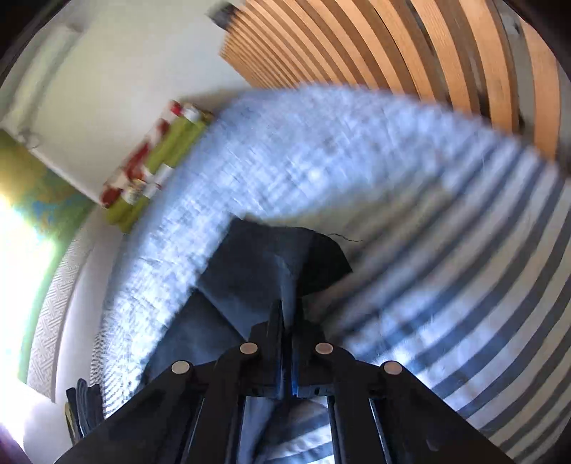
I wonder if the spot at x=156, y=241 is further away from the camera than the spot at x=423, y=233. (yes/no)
yes
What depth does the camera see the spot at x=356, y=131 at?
19.9 cm
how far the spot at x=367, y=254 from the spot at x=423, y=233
3.8 cm
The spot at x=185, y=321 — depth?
23.1 cm
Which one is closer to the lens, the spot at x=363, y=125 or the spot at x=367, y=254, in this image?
the spot at x=367, y=254
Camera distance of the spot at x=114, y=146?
117.4 cm
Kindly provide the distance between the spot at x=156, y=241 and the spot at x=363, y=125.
53.7 cm
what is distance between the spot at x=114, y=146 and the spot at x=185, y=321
174.3 cm
